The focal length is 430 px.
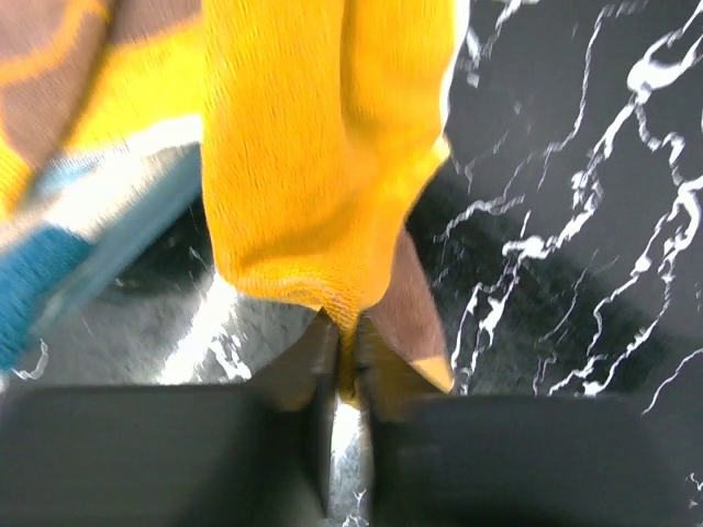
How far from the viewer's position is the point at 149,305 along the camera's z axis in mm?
212

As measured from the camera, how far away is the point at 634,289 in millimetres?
214

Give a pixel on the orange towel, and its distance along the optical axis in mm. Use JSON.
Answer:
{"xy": [320, 144], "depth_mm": 127}

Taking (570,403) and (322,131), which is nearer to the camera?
(570,403)

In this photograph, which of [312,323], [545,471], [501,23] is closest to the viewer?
[545,471]

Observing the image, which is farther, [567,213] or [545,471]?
[567,213]

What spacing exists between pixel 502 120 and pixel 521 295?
0.087m

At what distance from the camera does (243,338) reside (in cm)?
21.4

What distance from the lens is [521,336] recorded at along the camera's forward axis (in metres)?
0.215

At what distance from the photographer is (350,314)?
0.130 m

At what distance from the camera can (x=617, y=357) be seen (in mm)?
217

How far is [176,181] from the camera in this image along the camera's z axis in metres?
0.142

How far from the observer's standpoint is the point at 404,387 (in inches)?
3.21

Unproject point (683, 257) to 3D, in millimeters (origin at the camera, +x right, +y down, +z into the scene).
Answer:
(166, -5, 213)

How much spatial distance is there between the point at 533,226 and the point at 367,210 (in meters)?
0.109

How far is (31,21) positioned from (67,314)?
0.325ft

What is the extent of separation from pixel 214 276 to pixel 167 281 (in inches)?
0.94

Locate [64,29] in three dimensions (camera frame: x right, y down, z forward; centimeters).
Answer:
(-9.7, -8.0, 14.2)
